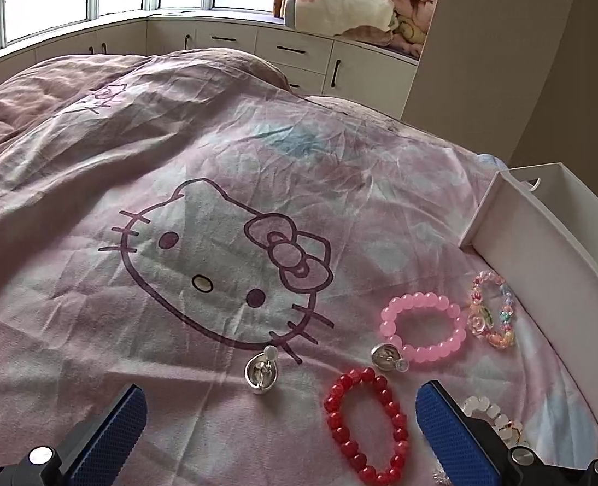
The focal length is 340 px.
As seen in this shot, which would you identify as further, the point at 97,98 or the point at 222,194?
the point at 97,98

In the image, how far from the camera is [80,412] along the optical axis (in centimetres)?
13.0

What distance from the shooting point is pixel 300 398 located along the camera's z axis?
18.0 centimetres

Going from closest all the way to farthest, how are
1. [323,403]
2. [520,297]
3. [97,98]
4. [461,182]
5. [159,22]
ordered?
[323,403], [520,297], [97,98], [461,182], [159,22]

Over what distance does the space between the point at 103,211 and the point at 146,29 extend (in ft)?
6.063

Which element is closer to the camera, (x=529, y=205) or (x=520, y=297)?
(x=529, y=205)

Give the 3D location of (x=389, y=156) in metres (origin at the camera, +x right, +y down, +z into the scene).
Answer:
(0.121, -0.118, 0.430)

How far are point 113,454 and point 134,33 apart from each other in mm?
1994

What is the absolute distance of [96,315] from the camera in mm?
170

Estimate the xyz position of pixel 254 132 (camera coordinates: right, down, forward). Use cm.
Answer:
(-5.0, -13.0, 37.4)

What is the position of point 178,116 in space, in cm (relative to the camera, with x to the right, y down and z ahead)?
(-13.9, -15.5, 36.2)

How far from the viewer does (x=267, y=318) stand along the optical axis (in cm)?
21.3

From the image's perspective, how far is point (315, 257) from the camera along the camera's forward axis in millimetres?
263

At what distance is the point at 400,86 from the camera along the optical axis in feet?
3.983

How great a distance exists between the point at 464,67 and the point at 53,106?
1022mm

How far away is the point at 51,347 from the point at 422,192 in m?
0.385

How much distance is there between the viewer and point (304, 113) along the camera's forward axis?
450 mm

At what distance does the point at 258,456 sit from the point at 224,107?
0.404 meters

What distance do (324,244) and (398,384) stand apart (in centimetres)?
12.5

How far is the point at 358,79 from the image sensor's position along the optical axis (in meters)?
1.279

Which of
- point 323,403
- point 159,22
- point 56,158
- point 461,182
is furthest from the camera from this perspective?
point 159,22

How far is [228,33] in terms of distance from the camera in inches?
53.34

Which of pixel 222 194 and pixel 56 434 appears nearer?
pixel 56 434
